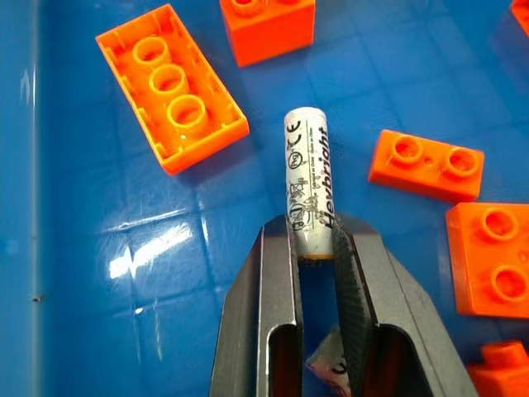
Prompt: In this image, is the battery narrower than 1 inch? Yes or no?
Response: yes

